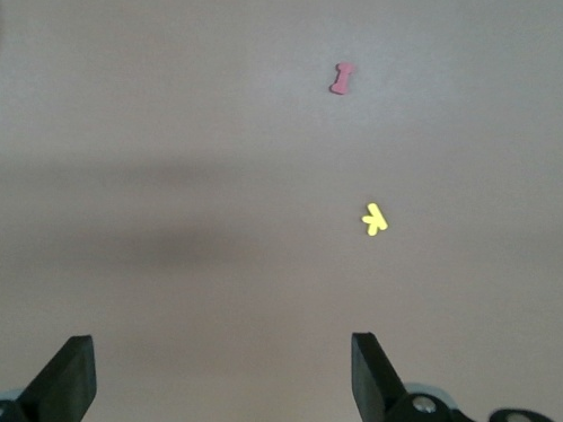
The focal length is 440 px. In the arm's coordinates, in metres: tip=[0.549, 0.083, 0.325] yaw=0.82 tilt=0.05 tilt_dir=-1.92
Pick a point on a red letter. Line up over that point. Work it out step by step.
Red letter: pixel (342, 77)
Spot straight below the gripper: (255, 192)
Error right in the image ~ 0.094 m
Error up in the image ~ 0.125 m
Image right, in the arm's axes = (cos(yaw), sin(yaw)) = (cos(0.82), sin(0.82)) = (0.682, 0.731)
Image up, in the arm's axes = (-sin(yaw), cos(yaw)) = (-0.731, 0.682)
Move = error right * image right + error up * image up = 0.094 * (0.682, 0.731) + 0.125 * (-0.731, 0.682) = (-0.027, 0.154) m
Target = tip + move = (0.549, 0.083) + (-0.027, 0.154) = (0.522, 0.237) m
Length of the move = sqrt((-0.027)**2 + 0.154**2) = 0.156 m
Lined up already (within 0.02 m)? 0.156 >= 0.02, so no
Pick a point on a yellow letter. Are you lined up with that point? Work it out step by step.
Yellow letter: pixel (374, 218)
Spot straight below the gripper: (255, 192)
Error right in the image ~ 0.132 m
Error up in the image ~ -0.030 m
Image right, in the arm's axes = (cos(yaw), sin(yaw)) = (cos(0.82), sin(0.82)) = (0.682, 0.731)
Image up, in the arm's axes = (-sin(yaw), cos(yaw)) = (-0.731, 0.682)
Move = error right * image right + error up * image up = 0.132 * (0.682, 0.731) + (-0.030) * (-0.731, 0.682) = (0.112, 0.076) m
Target = tip + move = (0.549, 0.083) + (0.112, 0.076) = (0.661, 0.159) m
Length of the move = sqrt(0.112**2 + 0.076**2) = 0.135 m
Lined up (within 0.02 m)? 0.135 >= 0.02, so no
